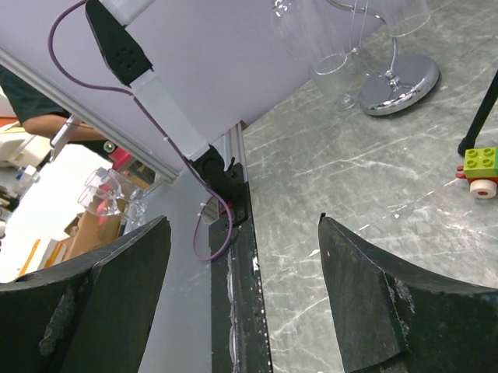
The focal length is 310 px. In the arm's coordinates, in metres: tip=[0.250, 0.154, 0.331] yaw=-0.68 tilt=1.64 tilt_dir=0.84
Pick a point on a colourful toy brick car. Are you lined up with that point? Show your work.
Colourful toy brick car: pixel (479, 169)
Where the gripper would land if it went straight down: (426, 366)
Error right in the picture ≈ 0.144 m
Error up in the picture ≈ 0.180 m
Picture right, in the arm's axes = (cos(yaw), sin(yaw)) = (cos(-0.68), sin(-0.68)) = (0.778, -0.629)
Picture up, in the arm's axes = (-sin(yaw), cos(yaw)) = (0.629, 0.778)
Move = error right × picture right + error up × picture up = 0.144 × (0.778, -0.629) + 0.180 × (0.629, 0.778) = (0.225, 0.049) m
Goal = tip + move = (0.250, 0.154) + (0.225, 0.049) = (0.475, 0.203) m
Distance to move = √(0.225² + 0.049²) = 0.230 m
Lined up (within 0.02 m)? 0.230 ≥ 0.02, so no
